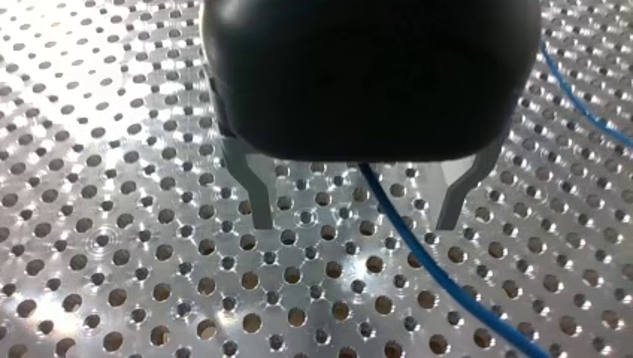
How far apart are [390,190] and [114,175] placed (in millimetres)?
147

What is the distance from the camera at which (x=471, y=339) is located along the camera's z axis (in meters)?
0.199

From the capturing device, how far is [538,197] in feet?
0.784

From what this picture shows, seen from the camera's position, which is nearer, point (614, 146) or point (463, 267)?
point (463, 267)

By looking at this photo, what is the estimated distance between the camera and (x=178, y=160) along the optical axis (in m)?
0.248

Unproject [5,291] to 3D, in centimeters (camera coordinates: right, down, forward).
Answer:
(-14.6, 4.6, 20.9)

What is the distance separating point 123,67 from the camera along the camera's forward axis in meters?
0.285

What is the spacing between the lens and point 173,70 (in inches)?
11.18

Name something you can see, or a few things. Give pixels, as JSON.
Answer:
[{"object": "blue cable", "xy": [418, 254]}]

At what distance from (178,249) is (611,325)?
0.668ft

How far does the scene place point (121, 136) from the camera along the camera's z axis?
0.840 feet

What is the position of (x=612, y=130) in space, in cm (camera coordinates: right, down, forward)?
(16.7, -3.6, 26.1)

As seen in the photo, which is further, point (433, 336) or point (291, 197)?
point (291, 197)

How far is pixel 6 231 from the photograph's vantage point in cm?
22.5

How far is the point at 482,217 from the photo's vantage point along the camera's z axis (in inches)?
9.30

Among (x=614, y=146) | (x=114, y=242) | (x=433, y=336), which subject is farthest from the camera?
(x=614, y=146)

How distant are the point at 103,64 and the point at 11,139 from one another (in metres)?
0.070

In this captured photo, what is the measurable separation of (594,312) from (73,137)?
0.919 ft
